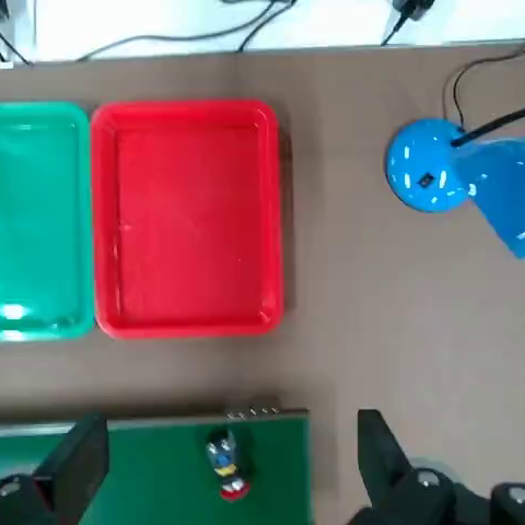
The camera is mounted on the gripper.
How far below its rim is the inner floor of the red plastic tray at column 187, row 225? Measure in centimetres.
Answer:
Approx. 3.1 cm.
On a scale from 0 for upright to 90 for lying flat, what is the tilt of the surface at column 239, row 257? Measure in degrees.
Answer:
Approx. 89 degrees.
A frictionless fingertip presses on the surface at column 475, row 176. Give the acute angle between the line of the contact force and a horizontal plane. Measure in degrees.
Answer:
Approx. 56 degrees.
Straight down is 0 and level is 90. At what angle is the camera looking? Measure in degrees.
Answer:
Approx. 2 degrees.
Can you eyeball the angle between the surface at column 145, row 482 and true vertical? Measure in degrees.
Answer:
Approx. 89 degrees.
